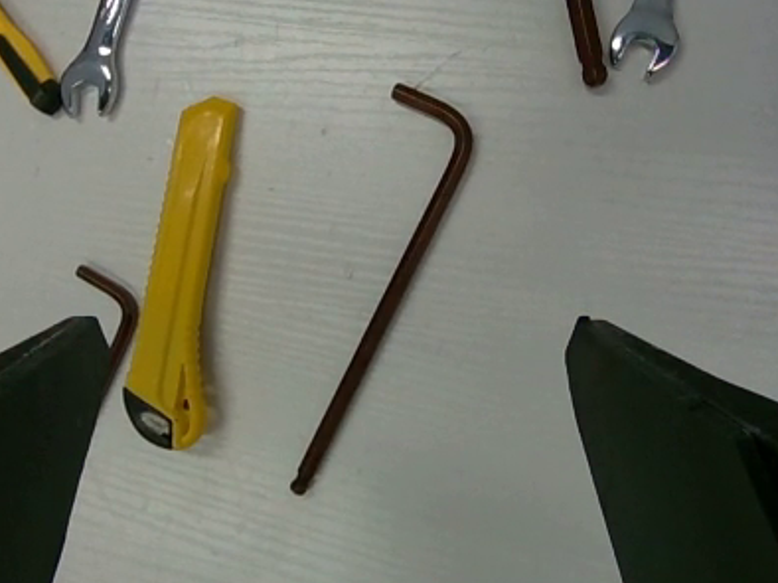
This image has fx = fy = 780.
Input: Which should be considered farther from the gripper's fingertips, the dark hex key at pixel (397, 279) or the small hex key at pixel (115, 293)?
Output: The small hex key
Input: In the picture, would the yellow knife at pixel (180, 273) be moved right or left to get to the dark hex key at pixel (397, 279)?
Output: Right
